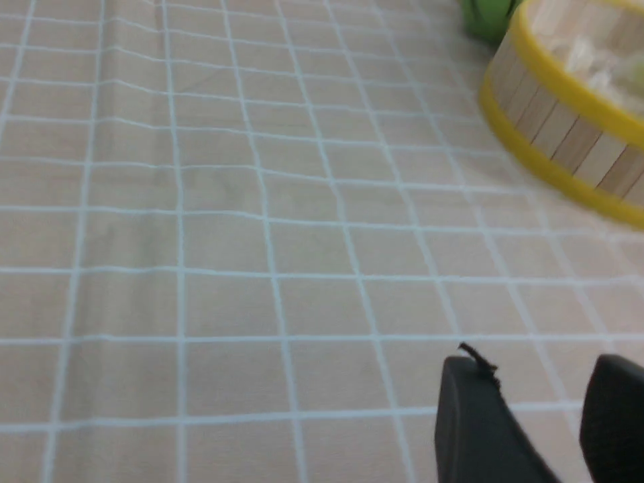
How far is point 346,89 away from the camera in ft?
1.509

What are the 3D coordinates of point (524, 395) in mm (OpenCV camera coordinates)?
(101, 77, 307)

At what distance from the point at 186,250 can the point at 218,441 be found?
0.340 ft

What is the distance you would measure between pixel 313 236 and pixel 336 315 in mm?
55

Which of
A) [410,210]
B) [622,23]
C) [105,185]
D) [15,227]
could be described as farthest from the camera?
[622,23]

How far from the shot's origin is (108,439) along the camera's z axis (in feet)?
0.754

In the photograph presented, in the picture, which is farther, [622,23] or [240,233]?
[622,23]

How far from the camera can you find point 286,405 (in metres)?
0.263

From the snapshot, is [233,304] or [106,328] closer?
[106,328]

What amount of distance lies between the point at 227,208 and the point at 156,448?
145 millimetres

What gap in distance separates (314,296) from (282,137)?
133mm

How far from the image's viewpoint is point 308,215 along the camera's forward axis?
1.156ft

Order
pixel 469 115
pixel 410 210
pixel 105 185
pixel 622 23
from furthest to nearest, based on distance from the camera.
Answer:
1. pixel 622 23
2. pixel 469 115
3. pixel 410 210
4. pixel 105 185

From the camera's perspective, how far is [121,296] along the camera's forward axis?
0.909 feet

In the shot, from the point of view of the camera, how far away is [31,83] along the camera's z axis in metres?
0.372

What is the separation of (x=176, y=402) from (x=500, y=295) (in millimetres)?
195

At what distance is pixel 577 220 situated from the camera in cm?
42.2

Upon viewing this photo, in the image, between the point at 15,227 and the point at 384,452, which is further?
the point at 15,227

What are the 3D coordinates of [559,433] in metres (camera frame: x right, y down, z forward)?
(0.115, 0.093, 0.297)

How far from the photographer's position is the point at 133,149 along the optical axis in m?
0.351

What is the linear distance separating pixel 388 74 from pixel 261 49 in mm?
103

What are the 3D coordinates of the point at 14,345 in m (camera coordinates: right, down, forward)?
(-0.127, 0.043, 0.246)

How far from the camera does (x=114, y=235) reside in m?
0.302
